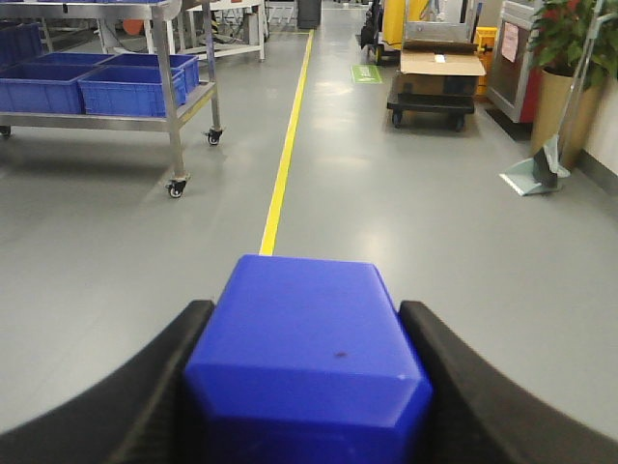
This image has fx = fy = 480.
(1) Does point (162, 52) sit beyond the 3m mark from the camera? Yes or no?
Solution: no
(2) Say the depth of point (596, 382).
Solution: 1.40m
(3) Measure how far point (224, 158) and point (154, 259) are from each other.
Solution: 1.05m
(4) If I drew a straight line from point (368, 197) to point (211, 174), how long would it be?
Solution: 0.86m
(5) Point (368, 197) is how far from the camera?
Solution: 2.40m
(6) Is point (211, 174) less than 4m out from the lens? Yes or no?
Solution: yes
